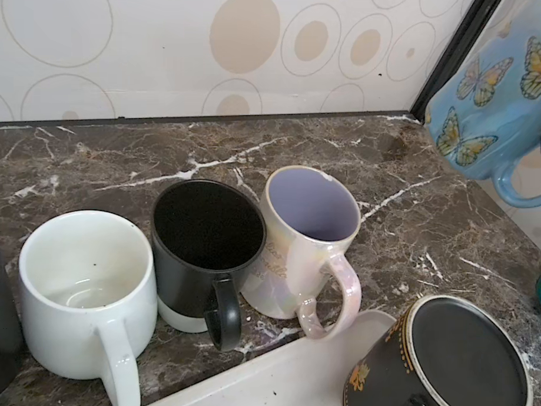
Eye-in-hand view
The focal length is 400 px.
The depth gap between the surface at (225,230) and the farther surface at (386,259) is 130mm.
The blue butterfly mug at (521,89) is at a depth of 269mm.
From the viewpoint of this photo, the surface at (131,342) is 287mm away.
